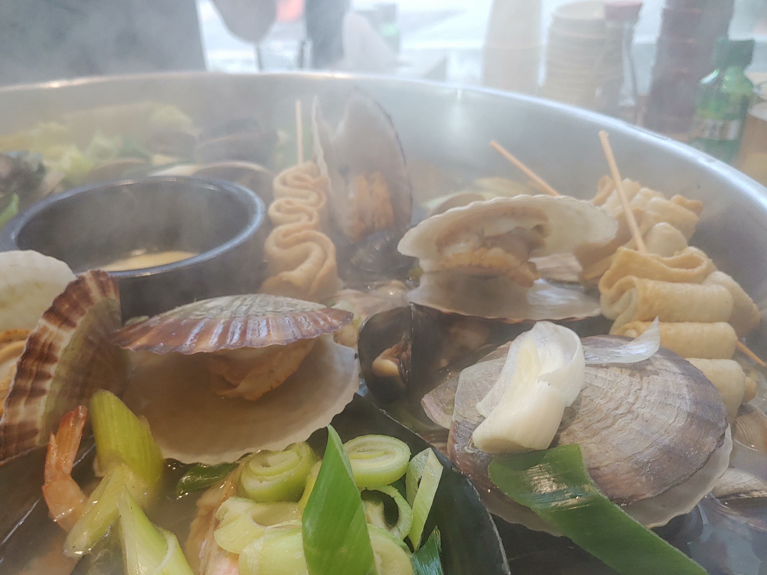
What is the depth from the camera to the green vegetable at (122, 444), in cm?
23.4
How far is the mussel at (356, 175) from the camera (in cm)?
34.5
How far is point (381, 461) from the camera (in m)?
0.214
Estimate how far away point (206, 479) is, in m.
0.235
